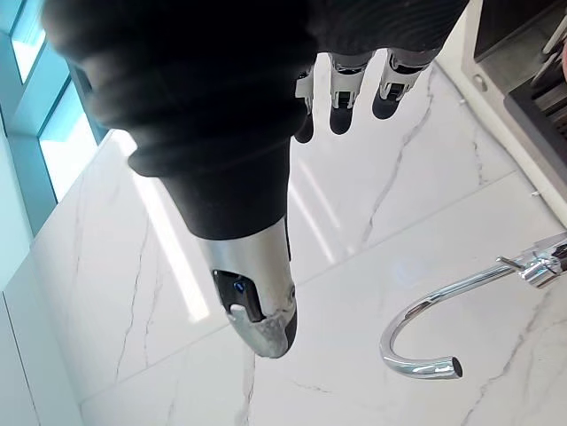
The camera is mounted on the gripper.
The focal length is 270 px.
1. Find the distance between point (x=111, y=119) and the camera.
6.2 centimetres
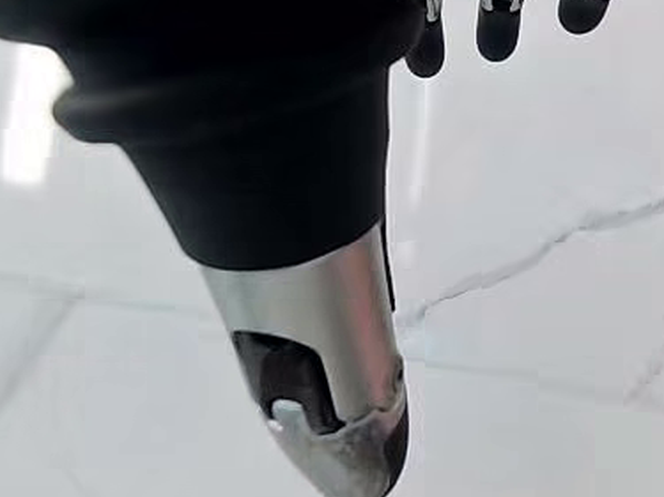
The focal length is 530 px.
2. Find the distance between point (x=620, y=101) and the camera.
45.4 centimetres
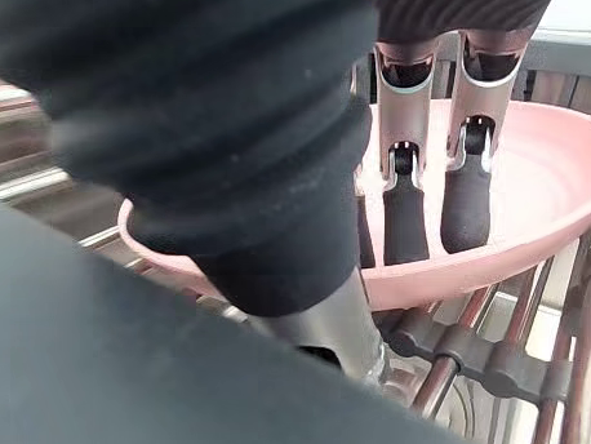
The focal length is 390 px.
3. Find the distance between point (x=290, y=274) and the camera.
6.5 centimetres
